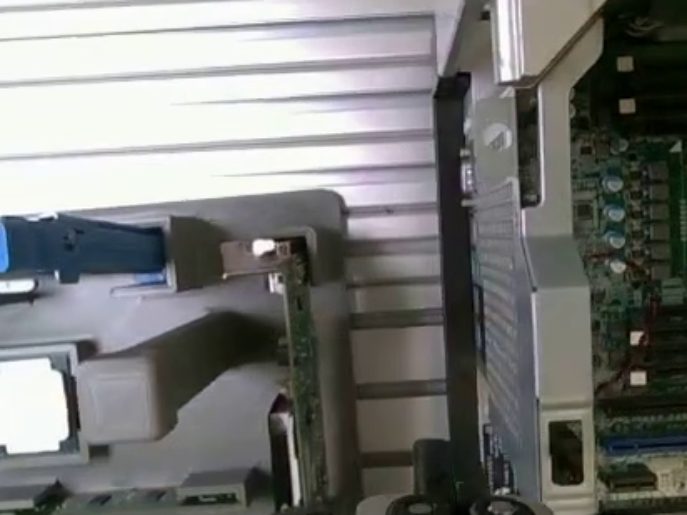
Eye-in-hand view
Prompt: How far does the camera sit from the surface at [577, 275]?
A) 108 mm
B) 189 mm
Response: B) 189 mm

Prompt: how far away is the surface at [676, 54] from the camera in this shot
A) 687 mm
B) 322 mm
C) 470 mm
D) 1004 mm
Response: B) 322 mm

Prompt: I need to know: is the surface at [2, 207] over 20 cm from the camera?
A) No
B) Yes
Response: B) Yes

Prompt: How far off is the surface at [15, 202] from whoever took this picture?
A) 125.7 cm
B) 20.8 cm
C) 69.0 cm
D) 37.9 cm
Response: D) 37.9 cm

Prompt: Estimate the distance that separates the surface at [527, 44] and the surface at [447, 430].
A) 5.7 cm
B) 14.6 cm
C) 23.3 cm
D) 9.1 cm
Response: C) 23.3 cm

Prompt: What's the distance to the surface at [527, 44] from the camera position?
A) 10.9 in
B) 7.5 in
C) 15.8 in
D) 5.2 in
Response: B) 7.5 in

